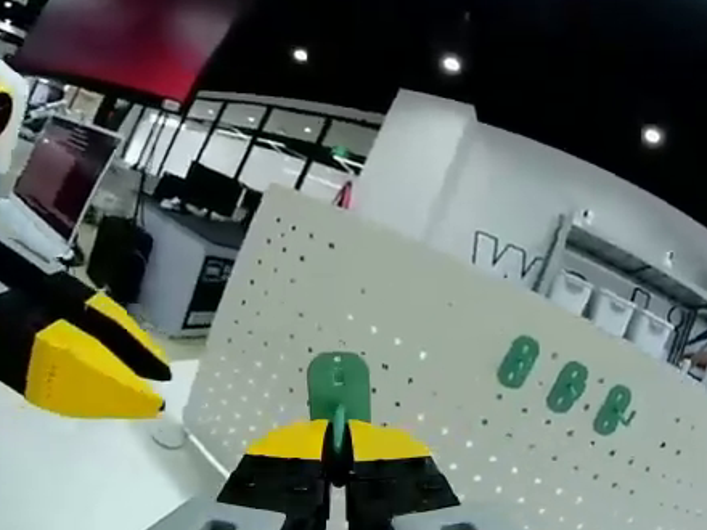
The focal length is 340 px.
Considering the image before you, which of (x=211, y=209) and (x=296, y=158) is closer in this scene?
(x=211, y=209)

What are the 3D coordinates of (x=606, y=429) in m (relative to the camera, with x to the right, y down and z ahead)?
(0.218, 0.140, 0.204)

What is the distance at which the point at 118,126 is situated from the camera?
2.06m

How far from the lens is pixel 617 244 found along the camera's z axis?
65.07 inches

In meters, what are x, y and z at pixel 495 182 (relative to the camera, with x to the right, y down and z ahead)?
(1.182, -0.681, 2.584)

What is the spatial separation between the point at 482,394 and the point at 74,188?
716mm

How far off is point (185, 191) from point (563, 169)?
312.2 centimetres

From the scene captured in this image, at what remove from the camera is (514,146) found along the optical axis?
254.8 centimetres

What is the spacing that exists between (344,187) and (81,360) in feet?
8.79

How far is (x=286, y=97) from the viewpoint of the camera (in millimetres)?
4165

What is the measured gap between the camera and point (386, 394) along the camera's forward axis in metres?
0.29

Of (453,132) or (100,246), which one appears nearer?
(100,246)

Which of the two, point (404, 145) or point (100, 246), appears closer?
point (100, 246)

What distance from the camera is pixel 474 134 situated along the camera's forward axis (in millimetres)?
2703

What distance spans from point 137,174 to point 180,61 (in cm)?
498.9

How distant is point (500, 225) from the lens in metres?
2.52

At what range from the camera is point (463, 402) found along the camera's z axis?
0.26m

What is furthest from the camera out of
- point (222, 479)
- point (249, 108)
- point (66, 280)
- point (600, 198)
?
point (249, 108)

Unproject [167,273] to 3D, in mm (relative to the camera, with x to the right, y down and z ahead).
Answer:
(-1245, 61, 2043)

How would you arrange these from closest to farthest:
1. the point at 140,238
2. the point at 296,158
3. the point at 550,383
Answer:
the point at 550,383
the point at 140,238
the point at 296,158

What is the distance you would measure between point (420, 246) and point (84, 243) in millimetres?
3644

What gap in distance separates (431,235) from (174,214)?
2.00 m

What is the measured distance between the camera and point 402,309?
29.9 centimetres
